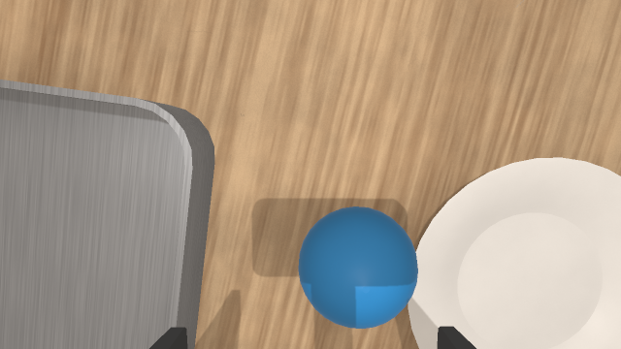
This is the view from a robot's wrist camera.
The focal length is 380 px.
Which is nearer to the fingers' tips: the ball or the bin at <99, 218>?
Pretty sure it's the ball.
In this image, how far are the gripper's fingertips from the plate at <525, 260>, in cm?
20.4 cm.
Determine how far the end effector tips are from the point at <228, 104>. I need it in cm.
About 17.7 cm from the point at <228, 104>.
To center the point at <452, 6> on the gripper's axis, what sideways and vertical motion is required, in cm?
Go 9.5 cm to the right and 15.3 cm up.
